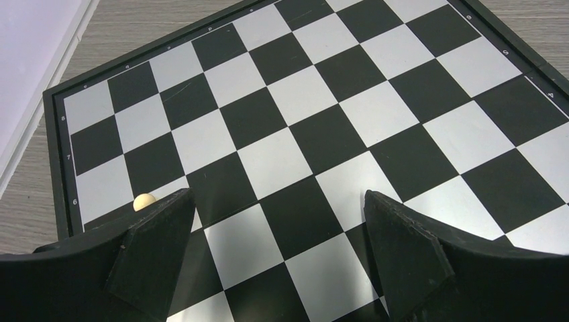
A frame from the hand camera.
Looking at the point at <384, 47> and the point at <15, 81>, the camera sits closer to the point at <384, 47>.
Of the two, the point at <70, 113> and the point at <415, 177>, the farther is the point at <70, 113>.
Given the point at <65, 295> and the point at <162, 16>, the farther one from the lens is the point at <162, 16>.
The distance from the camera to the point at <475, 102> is 17.3 cm.
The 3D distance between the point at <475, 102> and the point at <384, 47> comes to 6.8 cm.
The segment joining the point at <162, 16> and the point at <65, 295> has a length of 27.8 cm.
